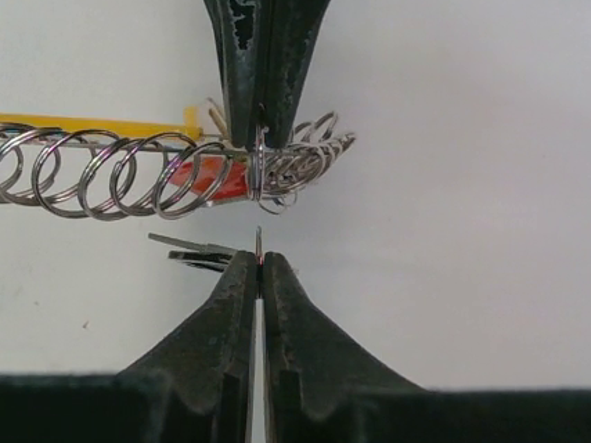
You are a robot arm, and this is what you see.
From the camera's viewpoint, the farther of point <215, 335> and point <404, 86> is point <404, 86>.
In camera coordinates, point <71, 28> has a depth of 285 mm.
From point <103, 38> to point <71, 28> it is 16 mm.
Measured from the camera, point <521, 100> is 461 mm away.
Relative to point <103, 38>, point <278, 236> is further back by 60 mm.
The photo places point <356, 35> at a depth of 377 mm.
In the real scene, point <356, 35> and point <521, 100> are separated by 160 mm, point to point.
